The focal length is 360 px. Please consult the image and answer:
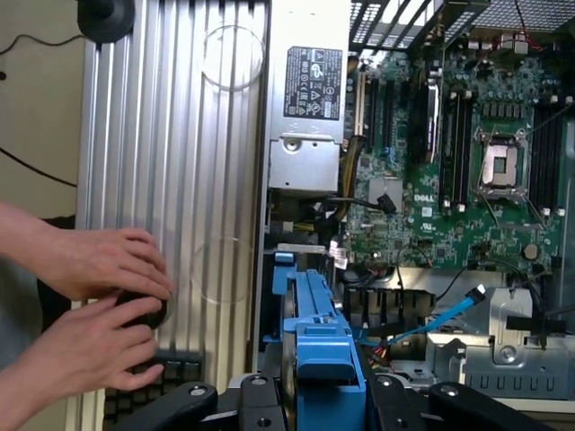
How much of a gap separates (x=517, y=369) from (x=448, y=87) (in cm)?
35.8

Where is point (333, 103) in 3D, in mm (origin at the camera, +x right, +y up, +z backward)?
(42, 105, -319)

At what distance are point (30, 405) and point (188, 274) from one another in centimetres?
21.4

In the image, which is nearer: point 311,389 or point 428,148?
point 311,389

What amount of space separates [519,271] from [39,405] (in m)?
0.58

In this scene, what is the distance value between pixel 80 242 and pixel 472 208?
19.36 inches

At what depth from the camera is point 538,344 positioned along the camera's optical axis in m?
0.40

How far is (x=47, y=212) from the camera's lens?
1.27 m

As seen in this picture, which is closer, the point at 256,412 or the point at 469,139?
the point at 256,412

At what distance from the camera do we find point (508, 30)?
1.432 ft

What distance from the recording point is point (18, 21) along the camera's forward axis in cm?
128.7

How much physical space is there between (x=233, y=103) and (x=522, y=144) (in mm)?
398

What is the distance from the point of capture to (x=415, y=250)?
47.4 cm

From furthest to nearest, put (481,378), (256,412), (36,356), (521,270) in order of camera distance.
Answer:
(521,270), (481,378), (36,356), (256,412)

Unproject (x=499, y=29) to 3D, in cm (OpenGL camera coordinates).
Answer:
(26.5, 23.7, -43.4)

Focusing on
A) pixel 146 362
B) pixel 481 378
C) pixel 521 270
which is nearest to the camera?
pixel 481 378

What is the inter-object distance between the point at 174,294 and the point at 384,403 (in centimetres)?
43.0

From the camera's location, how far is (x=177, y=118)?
48.4cm

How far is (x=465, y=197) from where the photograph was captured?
18.41 inches

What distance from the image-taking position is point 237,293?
488 millimetres

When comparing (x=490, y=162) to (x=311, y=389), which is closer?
(x=311, y=389)

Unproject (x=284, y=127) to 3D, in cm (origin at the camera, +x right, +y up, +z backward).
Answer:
(-0.2, 8.3, -31.8)

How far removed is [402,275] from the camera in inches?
19.18
